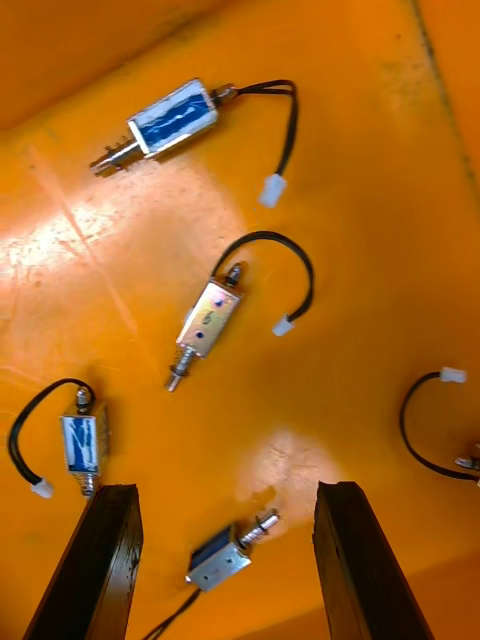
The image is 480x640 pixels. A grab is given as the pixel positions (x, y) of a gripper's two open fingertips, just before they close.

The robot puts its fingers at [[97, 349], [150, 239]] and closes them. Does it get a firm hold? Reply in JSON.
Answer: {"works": false, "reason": "misses"}

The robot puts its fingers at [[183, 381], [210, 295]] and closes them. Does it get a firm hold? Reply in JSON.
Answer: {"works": false, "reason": "finger_hits_object"}

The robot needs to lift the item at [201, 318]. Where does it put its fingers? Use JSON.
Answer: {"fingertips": [[166, 276], [249, 349]]}

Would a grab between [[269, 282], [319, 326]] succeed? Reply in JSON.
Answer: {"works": true}

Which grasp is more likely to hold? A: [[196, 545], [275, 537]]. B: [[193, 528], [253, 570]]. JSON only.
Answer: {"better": "B", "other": "finger_hits_object"}

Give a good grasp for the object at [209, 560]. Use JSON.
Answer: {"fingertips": [[215, 512], [255, 569]]}

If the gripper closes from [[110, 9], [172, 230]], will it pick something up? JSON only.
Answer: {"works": false, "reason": "blocked"}

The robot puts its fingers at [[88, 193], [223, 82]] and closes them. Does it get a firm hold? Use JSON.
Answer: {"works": true}

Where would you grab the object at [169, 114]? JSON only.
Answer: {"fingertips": [[126, 93], [178, 186]]}

